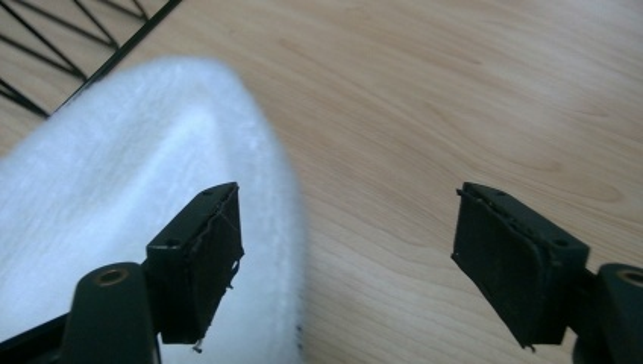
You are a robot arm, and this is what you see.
The range offset of the surface at [348, 172] beyond the surface at [583, 294] is 14.2 centimeters.
From the camera's viewpoint, the closer of the surface at [473, 243] and the surface at [29, 240] is the surface at [473, 243].
The vector from the surface at [105, 257] to the surface at [583, 294] has a length of 20.2 centimeters.
